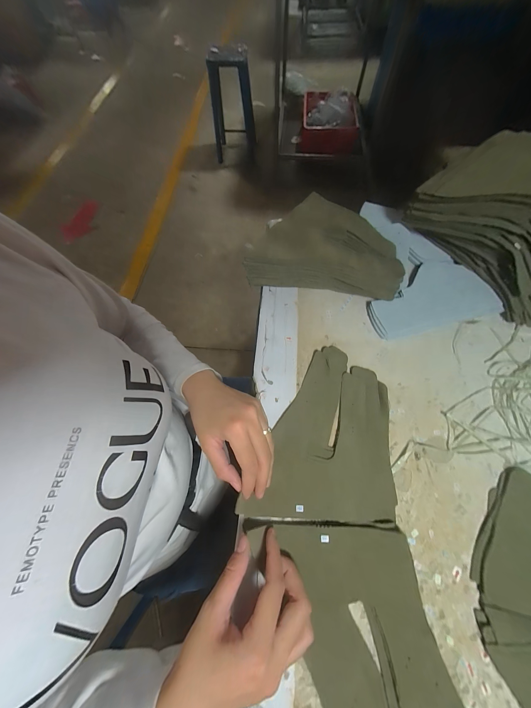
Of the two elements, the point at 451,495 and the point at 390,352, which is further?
the point at 390,352

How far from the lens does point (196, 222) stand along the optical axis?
1.557 meters

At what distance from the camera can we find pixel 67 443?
5.91 inches

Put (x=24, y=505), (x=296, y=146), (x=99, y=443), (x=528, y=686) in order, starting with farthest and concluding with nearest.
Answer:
(x=296, y=146) > (x=528, y=686) > (x=99, y=443) > (x=24, y=505)

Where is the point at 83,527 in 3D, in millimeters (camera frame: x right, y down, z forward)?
(-115, 110, 150)

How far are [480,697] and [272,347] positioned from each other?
1.219 ft

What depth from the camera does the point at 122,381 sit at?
0.188 meters

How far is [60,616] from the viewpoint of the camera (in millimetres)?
134

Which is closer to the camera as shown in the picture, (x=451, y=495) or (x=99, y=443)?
(x=99, y=443)

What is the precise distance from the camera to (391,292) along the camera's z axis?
1.096 feet

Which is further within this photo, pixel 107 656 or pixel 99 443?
pixel 107 656

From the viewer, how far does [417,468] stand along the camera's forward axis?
27.0cm

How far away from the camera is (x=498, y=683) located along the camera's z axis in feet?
0.669

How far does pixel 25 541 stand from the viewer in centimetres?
12.7

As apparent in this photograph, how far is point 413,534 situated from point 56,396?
13.47 inches

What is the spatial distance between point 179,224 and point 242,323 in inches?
35.90

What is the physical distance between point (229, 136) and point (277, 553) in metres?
2.825

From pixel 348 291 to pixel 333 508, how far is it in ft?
0.937

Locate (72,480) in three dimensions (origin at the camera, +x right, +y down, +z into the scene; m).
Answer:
(-0.121, 0.079, 0.149)

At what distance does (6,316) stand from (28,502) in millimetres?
107

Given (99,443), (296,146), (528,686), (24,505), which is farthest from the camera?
(296,146)

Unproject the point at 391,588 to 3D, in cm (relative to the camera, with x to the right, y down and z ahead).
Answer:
(11.8, 22.1, 22.3)

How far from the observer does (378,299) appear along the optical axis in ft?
1.129
